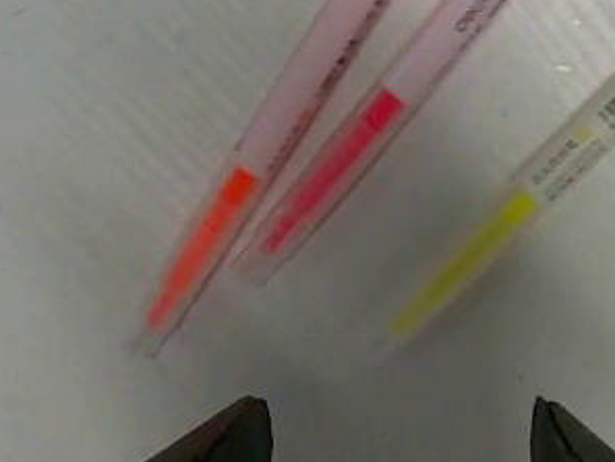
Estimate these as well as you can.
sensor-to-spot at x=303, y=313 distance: 19.3 centimetres.
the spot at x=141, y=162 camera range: 19.3 centimetres.
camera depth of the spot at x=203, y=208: 19.0 centimetres.
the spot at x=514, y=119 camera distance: 17.5 centimetres.
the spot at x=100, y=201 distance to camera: 19.7 centimetres.
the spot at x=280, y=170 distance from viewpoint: 18.6 centimetres.
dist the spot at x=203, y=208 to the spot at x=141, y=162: 1.7 centimetres.
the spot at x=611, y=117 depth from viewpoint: 16.9 centimetres.
